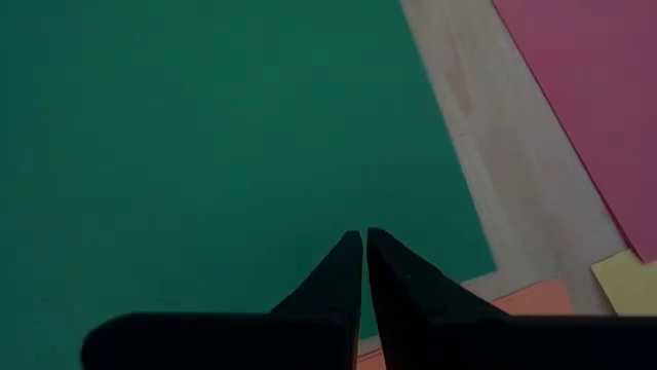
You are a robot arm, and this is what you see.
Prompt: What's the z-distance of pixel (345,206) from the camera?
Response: About 13.2 cm from the camera.

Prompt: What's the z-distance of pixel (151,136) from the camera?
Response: About 13.6 cm from the camera.

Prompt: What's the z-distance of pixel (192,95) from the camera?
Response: About 13.8 cm from the camera.

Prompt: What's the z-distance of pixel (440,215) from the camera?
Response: About 13.0 cm from the camera.

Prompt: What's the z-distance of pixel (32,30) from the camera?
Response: About 14.2 cm from the camera.

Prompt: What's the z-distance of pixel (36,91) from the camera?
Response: About 13.9 cm from the camera.

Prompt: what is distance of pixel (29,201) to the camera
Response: Maybe 13.4 cm.

